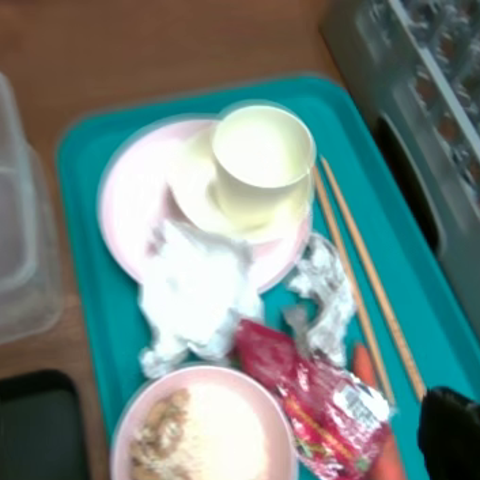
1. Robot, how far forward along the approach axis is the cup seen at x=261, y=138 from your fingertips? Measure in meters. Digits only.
0.288
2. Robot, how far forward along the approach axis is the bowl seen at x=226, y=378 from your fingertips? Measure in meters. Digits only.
0.170
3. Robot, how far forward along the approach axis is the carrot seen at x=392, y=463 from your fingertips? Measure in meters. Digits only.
0.141
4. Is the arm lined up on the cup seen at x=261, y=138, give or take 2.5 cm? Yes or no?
no
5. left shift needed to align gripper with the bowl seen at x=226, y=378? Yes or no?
no
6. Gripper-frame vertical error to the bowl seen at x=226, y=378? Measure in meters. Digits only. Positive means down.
0.151
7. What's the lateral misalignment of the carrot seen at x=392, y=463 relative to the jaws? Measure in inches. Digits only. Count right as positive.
5.1
